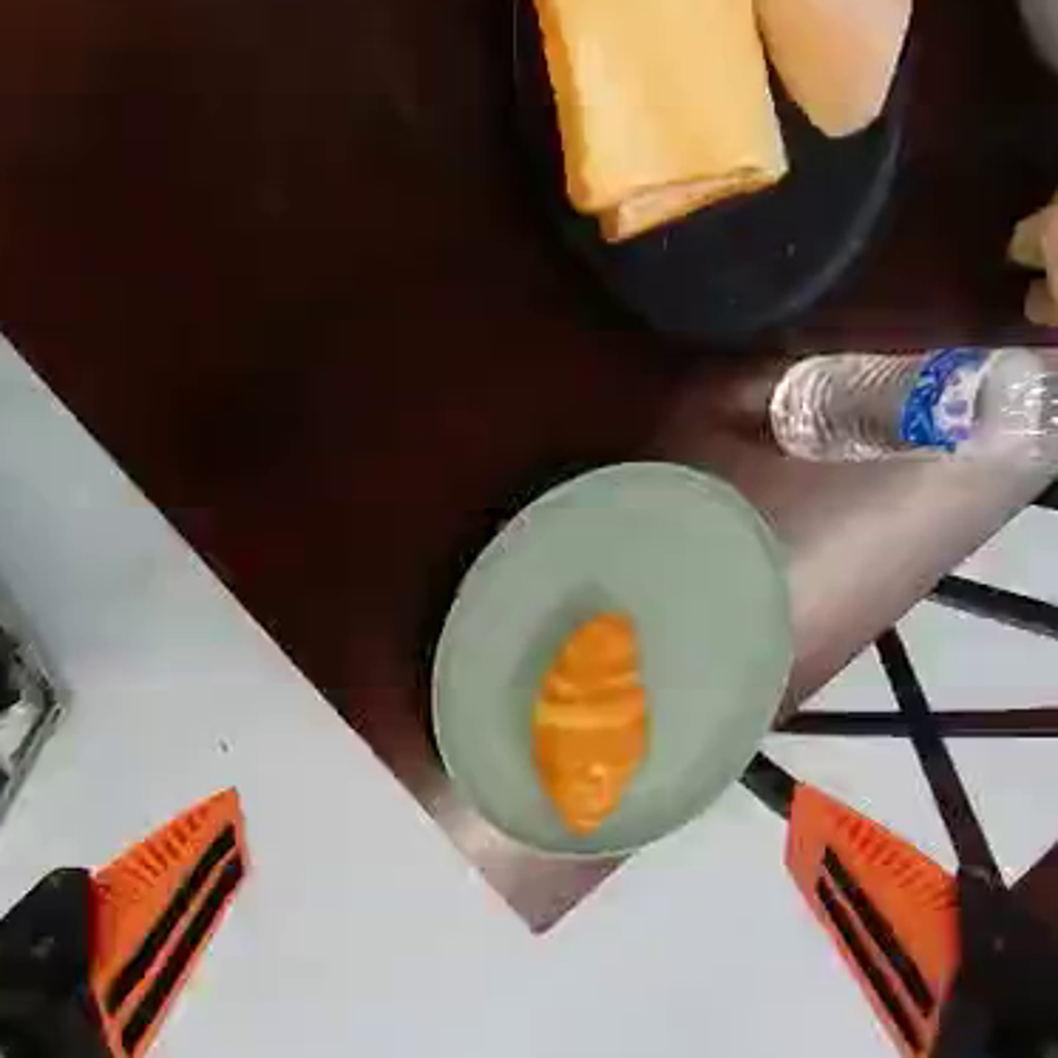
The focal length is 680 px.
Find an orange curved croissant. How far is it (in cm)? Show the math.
Location: (591, 719)
Edges: (588, 622), (588, 832)
Size in pixels = 832 − 622 = 210 px
Real size ≈ 13.5 cm
Depth = focal length × real size ÷ size in pixels = 680 × 13.5 ÷ 210 = 43.7 cm
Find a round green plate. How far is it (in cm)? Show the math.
Location: (690, 543)
Edges: (505, 832), (723, 483)
Size in pixels = √((723 − 505)² + (832 − 483)²) = 411 px
Real size ≈ 25.3 cm
Depth = focal length × real size ÷ size in pixels = 680 × 25.3 ÷ 411 = 41.9 cm
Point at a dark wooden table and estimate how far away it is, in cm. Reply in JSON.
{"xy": [143, 285], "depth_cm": 29.0}
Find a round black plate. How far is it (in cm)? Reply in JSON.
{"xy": [696, 285], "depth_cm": 38.1}
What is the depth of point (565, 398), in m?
0.38
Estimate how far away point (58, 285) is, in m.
0.28
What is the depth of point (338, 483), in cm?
34.4
